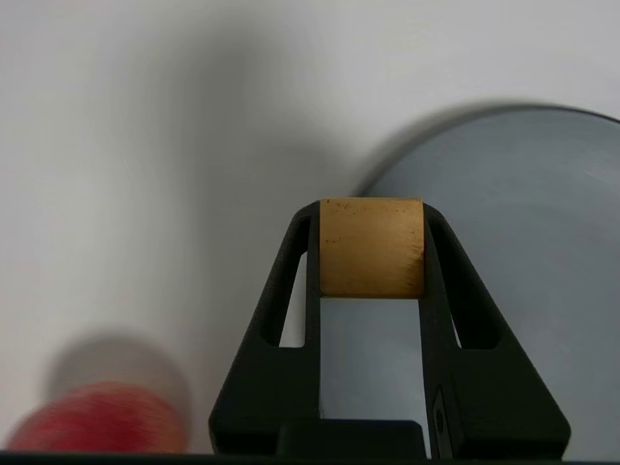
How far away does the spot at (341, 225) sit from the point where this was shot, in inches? 4.8 inches
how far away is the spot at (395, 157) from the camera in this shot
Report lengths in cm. 22.6 centimetres
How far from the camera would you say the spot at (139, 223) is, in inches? 9.4 inches
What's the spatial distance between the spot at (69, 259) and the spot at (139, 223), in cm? 4.3 centimetres
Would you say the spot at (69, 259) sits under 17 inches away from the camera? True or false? True
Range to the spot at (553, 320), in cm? 22.2 centimetres
